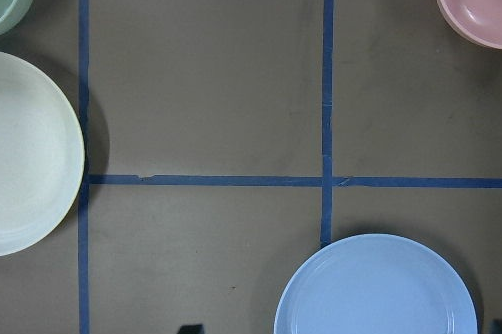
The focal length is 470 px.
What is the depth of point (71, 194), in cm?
44.7
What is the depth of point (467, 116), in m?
0.469
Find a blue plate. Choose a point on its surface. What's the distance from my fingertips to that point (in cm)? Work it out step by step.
Where the fingertips would meet: pixel (344, 332), depth ~ 16.0 cm
Blue plate: pixel (375, 320), depth ~ 47.6 cm
Forward = object depth - fingertip depth = 47.6 - 16.0 = 31.6 cm
Right of the fingertips ~ 5.5 cm
Down from the fingertips ~ 10.1 cm
Distance = sqrt(forward**2 + right**2 + down**2) = sqrt(31.6**2 + 5.5**2 + 10.1**2) = 33.6 cm
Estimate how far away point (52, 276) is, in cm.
47.6
